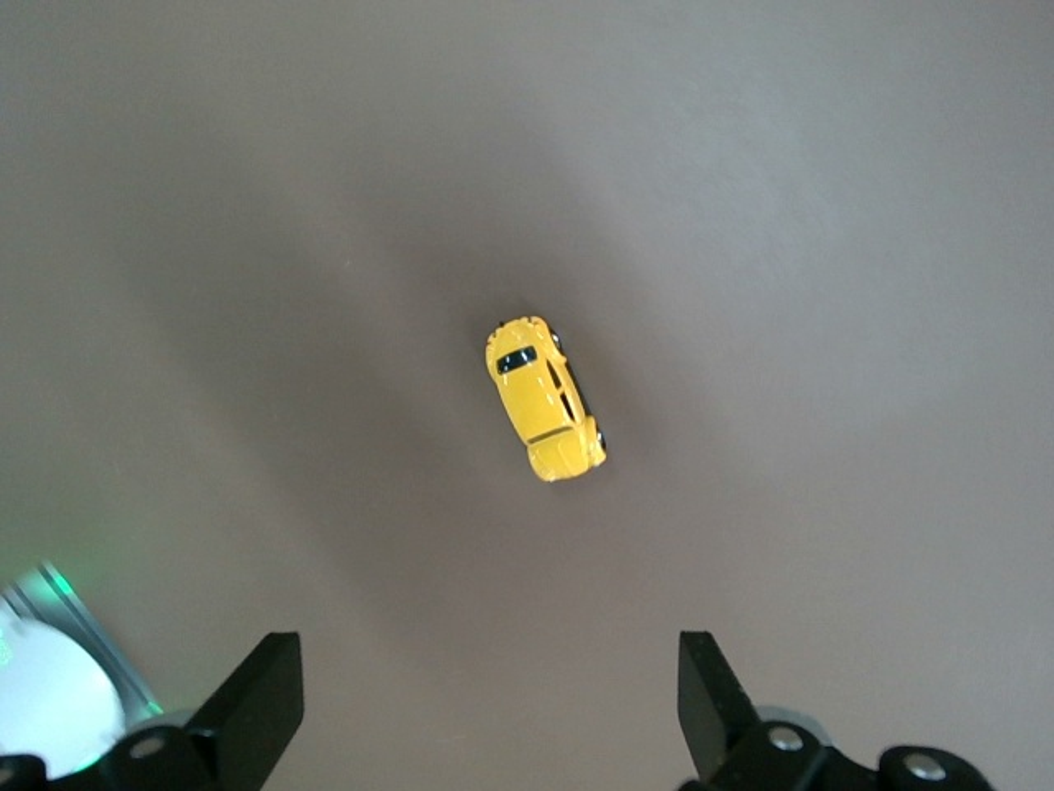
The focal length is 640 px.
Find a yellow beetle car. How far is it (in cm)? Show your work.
Pixel: (554, 424)
Opposite edges: (508, 321), (578, 476)
Size in pixels = √((578 - 508)² + (476 - 321)²) = 170 px
Actual size ≈ 10.7 cm
Distance from the camera = focal length × actual size / size in pixels = 640 × 10.7 / 170 = 40.3 cm
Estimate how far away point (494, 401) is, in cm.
42.4
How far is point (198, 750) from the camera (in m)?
0.109
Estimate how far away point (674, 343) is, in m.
0.394
